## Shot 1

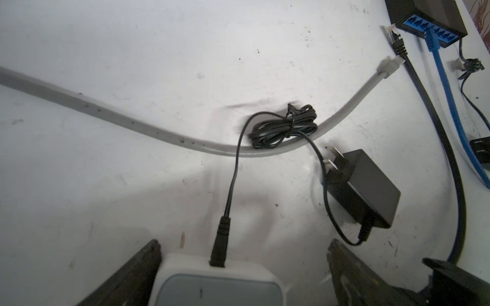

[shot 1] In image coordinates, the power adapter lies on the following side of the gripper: right.
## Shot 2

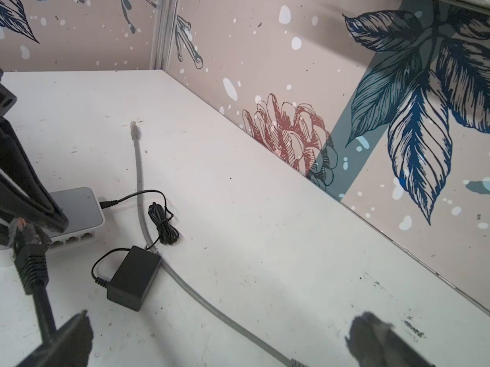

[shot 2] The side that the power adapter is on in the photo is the left.
